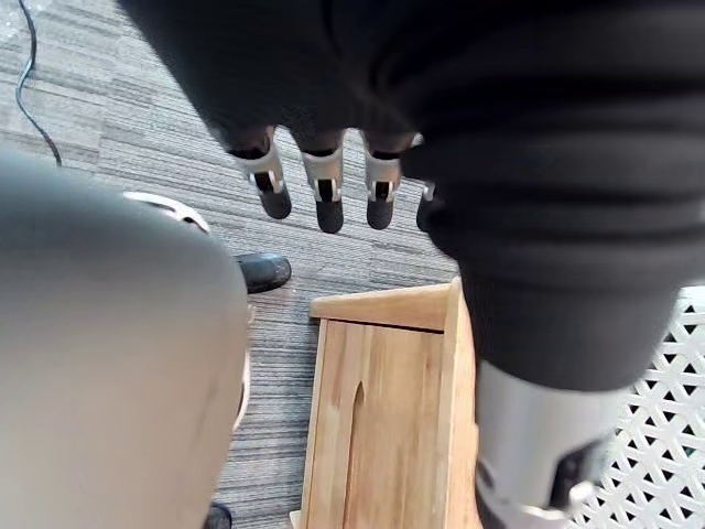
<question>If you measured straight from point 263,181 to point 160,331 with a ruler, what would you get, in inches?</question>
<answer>Roughly 3.1 inches.</answer>
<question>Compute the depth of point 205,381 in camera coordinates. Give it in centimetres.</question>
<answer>Roughly 10.5 centimetres.</answer>
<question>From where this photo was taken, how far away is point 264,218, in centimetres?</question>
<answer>Roughly 59.3 centimetres.</answer>
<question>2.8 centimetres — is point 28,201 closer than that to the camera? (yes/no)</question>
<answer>No.</answer>
